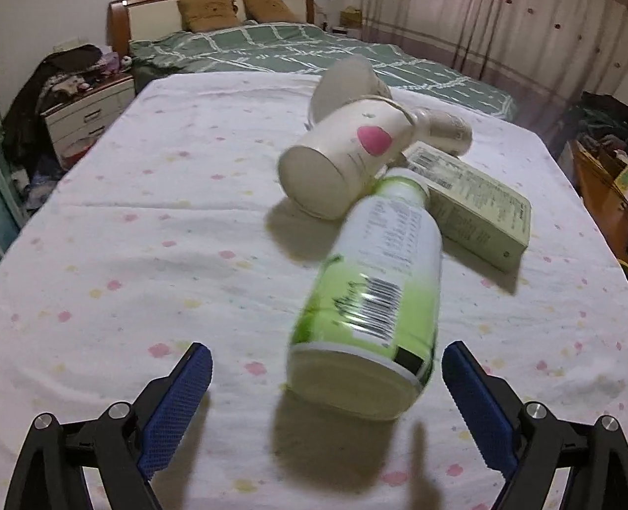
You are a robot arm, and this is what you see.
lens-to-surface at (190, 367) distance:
9cm
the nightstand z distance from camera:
120cm
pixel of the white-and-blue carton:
can't see any white-and-blue carton
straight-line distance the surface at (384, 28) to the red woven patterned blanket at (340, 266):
no red woven patterned blanket visible
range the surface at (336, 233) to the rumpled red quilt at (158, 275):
can't see any rumpled red quilt
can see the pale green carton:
true
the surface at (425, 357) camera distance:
9cm
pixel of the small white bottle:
(445, 126)
